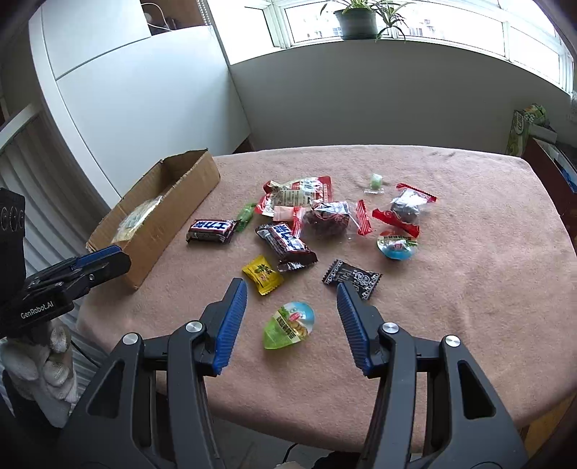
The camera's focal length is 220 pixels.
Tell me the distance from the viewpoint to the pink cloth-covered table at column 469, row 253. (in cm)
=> 17.9 cm or so.
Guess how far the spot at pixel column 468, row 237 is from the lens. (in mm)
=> That's 192 mm.
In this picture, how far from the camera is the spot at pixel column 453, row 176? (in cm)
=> The depth is 26.0 cm.
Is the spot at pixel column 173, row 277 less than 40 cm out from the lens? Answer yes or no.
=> yes
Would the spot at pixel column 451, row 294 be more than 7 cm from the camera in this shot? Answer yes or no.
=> yes
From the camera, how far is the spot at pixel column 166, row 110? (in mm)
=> The spot at pixel column 166, row 110 sits about 484 mm away.
